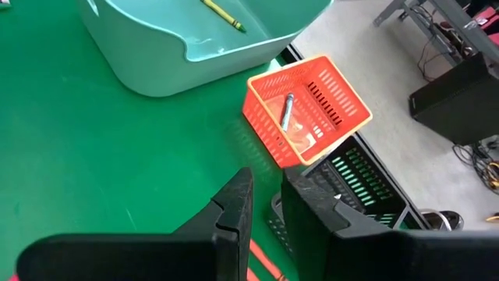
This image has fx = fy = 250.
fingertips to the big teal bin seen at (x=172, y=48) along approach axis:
11.7 cm.
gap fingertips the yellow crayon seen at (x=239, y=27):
33.3 cm.
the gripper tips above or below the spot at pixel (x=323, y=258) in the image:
Above.
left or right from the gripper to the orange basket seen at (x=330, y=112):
Right.
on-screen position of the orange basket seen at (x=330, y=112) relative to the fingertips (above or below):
Above.
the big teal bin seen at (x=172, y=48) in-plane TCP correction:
7.1 cm left / 5.2 cm up.
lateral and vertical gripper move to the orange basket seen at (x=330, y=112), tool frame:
11.1 cm right / 4.1 cm down.
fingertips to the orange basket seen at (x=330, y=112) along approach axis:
27.1 cm.
